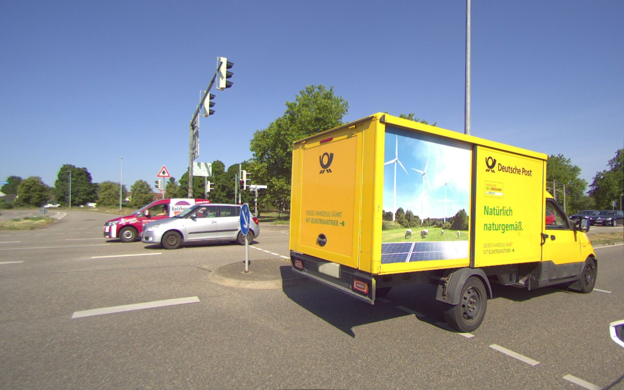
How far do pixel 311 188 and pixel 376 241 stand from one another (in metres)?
0.87

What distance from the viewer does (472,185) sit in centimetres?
378

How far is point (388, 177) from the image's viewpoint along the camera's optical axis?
3127 millimetres

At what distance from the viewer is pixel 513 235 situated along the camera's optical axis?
13.9ft

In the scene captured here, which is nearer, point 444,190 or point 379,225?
point 379,225

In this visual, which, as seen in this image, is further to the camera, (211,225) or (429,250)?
(211,225)

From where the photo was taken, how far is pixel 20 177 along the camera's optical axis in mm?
79075

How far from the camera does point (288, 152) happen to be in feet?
9.00

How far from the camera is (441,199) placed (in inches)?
138

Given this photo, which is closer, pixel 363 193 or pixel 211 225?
pixel 363 193

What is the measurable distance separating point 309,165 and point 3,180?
84.6ft

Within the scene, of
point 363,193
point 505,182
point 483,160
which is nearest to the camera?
point 363,193

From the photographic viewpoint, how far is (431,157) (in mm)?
3321

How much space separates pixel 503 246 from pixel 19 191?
106708 millimetres

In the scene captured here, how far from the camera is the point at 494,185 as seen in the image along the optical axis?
13.2 ft

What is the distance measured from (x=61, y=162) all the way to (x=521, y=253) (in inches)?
3763

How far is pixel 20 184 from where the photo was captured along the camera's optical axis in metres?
79.7

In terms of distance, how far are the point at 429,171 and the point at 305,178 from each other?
1.50m

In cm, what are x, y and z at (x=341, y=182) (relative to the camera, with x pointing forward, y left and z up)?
(286, -24, 13)

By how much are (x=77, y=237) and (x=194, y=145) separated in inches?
276

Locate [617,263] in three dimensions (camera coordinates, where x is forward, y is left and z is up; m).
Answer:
(8.07, -7.64, -1.61)

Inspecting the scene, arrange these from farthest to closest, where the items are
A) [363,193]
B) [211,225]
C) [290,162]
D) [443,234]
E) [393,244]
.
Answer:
1. [211,225]
2. [443,234]
3. [393,244]
4. [363,193]
5. [290,162]

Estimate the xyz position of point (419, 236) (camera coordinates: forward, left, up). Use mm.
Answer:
(3365, -1106, -392)
